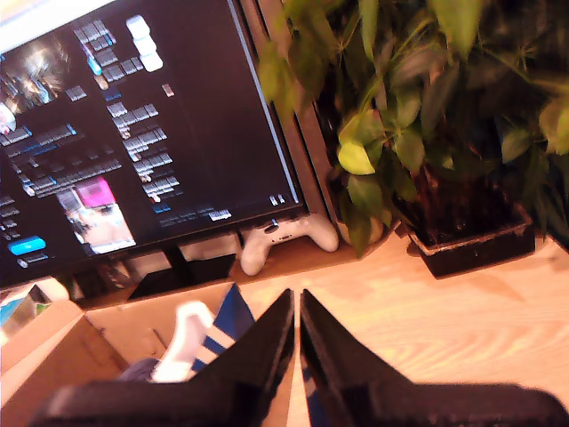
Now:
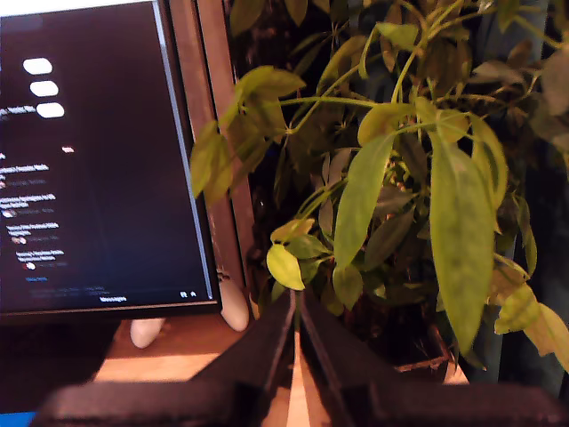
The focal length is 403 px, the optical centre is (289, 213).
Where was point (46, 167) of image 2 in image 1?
[157, 112]
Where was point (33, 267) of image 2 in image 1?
[158, 200]
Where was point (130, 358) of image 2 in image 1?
[245, 283]
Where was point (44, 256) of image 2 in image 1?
[165, 189]
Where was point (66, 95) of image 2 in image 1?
[162, 49]
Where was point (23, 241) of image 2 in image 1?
[149, 179]
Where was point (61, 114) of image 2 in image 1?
[161, 65]
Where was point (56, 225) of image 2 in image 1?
[171, 160]
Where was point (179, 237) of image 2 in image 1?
[262, 150]
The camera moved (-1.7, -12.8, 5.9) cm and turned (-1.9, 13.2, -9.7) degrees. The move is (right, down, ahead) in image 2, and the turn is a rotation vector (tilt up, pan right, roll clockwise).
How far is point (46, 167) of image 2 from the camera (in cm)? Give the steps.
Match in image 1: (157, 112)
Lens distortion: small
With the camera's turn undone = (157, 112) rotated by (1.9, -13.2, 9.7) degrees = (66, 54)
Shift in y = 54 - 167 = -113 px
Pixels from centre = 54 - 213 = -159 px
Depth = (focal length × move down - pixels from centre × move ahead) / shift = (403 × (-12.8) - (-159) × 5.9) / (-113) = (-5158.4 - (-938.1)) / (-113) = -4220.3 / (-113) = 37.3 cm
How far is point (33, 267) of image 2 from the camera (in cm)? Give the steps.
Match in image 1: (158, 200)
Lens distortion: small
With the camera's turn undone = (158, 200) rotated by (1.9, -13.2, 9.7) degrees = (51, 152)
Shift in y = 152 - 267 = -115 px
Pixels from centre = 152 - 213 = -61 px
Depth = (focal length × move down - pixels from centre × move ahead) / shift = (403 × (-12.8) - (-61) × 5.9) / (-115) = (-5158.4 - (-359.9)) / (-115) = -4798.5 / (-115) = 41.7 cm
